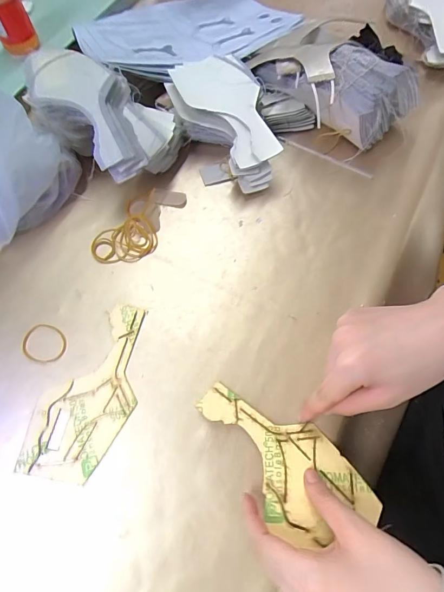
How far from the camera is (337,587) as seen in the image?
0.694 ft

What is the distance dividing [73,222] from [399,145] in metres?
0.406

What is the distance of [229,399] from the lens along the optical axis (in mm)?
323

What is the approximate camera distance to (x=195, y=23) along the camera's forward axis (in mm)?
534

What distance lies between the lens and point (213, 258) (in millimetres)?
390

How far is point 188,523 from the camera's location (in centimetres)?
28.9

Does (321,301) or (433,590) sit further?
(321,301)

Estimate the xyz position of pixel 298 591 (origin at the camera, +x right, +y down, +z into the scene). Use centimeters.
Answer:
(4.7, 18.2, 21.9)

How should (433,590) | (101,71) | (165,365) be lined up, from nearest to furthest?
(433,590)
(165,365)
(101,71)

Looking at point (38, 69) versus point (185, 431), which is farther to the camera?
point (38, 69)

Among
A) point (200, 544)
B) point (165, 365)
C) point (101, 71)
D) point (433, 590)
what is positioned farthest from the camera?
point (101, 71)

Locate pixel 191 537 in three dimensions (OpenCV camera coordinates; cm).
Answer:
(-2.4, 19.4, 28.5)

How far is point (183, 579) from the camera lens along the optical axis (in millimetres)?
274

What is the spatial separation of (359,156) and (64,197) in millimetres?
356

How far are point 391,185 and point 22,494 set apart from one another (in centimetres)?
49.3

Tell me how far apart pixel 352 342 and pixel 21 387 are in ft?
0.983

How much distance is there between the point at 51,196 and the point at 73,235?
0.052m

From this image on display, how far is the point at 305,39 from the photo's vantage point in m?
0.423

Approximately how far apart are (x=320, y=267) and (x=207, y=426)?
0.200m

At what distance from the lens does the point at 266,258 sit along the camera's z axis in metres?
0.387

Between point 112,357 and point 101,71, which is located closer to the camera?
point 112,357

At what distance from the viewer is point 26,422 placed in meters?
0.321

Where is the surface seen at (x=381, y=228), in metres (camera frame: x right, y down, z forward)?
(0.177, -0.075, 0.393)
